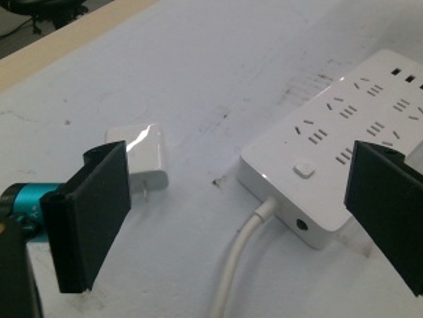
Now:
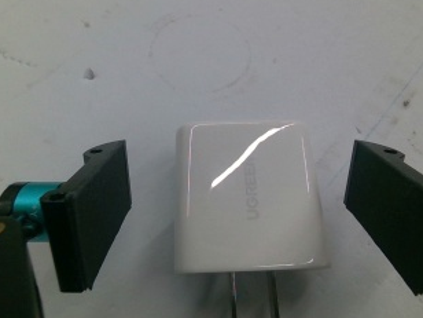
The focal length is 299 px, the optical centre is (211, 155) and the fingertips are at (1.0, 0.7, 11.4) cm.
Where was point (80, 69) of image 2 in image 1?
[62, 120]
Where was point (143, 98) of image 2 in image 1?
[94, 130]
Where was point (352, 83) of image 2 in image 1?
[199, 110]
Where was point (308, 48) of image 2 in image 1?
[178, 98]
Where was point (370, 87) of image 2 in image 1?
[207, 111]
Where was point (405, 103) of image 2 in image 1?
[225, 116]
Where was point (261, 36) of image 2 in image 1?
[154, 95]
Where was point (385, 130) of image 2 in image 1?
[213, 128]
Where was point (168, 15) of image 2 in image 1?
[107, 92]
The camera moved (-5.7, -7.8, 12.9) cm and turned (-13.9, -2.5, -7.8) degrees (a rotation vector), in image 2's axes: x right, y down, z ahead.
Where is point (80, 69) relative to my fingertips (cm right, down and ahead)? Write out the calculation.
Same point in image 1: (62, 120)
Lens distortion: small
With the camera's turn undone = (62, 120) rotated by (13.9, 2.5, 7.8) degrees = (80, 24)
Parallax in y = 24 - 69 = -45 px
Pixels from centre = 24 - 155 = -131 px
Depth = (focal length * move down - pixels from centre * move ahead) / parallax = (299 * (-7.8) - (-131) * 12.9) / (-45) = (-2332.2 - (-1689.9)) / (-45) = -642.3 / (-45) = 14.3 cm
Right of the camera = (x - centre x) * depth / focal length = (80 - 211) * 14.3 / 299 = -6.3 cm
Down from the camera = (y - centre y) * depth / focal length = (69 - 155) * 14.3 / 299 = -4.1 cm
Offset = (right, down, depth) - fingertips = (-6.3, -4.1, 14.3) - (1.0, 0.7, 11.4) = (-7.3, -4.8, 2.9) cm
If I closed now, would that point be between the fingertips? no
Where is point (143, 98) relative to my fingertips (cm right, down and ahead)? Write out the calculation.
Same point in image 1: (94, 130)
Lens distortion: small
With the camera's turn undone = (94, 130) rotated by (13.9, 2.5, 7.8) degrees = (112, 39)
Parallax in y = 39 - 98 = -59 px
Pixels from centre = 39 - 155 = -116 px
Depth = (focal length * move down - pixels from centre * move ahead) / parallax = (299 * (-7.8) - (-116) * 12.9) / (-59) = (-2332.2 - (-1496.4)) / (-59) = -835.8 / (-59) = 14.2 cm
Right of the camera = (x - centre x) * depth / focal length = (143 - 211) * 14.2 / 299 = -3.2 cm
Down from the camera = (y - centre y) * depth / focal length = (98 - 155) * 14.2 / 299 = -2.7 cm
Offset = (right, down, depth) - fingertips = (-3.2, -2.7, 14.2) - (1.0, 0.7, 11.4) = (-4.2, -3.4, 2.8) cm
If I closed now, would that point be between the fingertips? no
